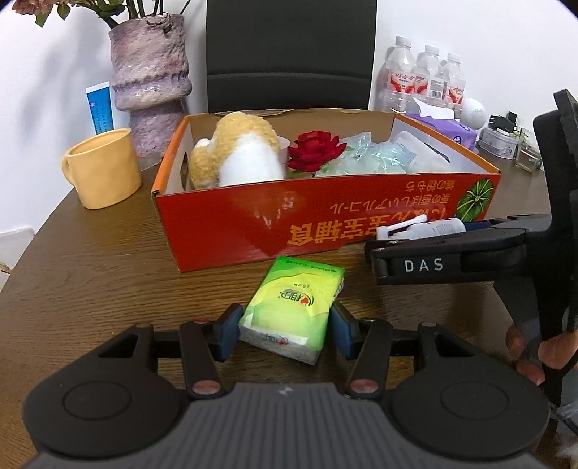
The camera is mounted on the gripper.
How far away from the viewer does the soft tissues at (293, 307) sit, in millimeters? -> 145 millimeters.
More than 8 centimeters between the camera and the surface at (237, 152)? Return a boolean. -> True
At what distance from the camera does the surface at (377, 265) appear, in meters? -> 0.139 meters.
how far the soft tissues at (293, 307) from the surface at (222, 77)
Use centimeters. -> 34.0 centimeters.
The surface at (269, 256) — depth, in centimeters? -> 20.8 centimeters.
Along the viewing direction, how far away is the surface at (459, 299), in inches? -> 7.1 inches.
